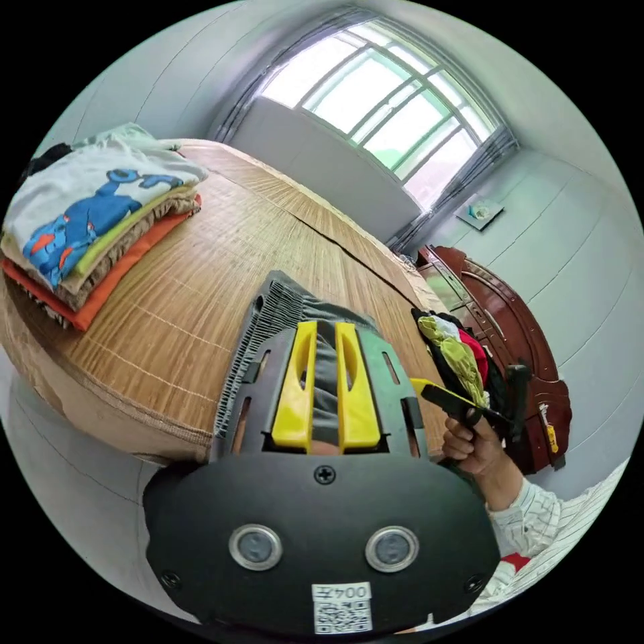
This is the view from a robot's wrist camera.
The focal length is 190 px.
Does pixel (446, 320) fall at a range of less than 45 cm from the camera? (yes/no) no
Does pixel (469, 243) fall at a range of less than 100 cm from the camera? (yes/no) no
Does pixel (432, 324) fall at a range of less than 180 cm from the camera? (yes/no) yes
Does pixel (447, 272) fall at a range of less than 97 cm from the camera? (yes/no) no
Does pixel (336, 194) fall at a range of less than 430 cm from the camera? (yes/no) yes
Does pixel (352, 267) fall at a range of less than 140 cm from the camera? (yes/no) yes
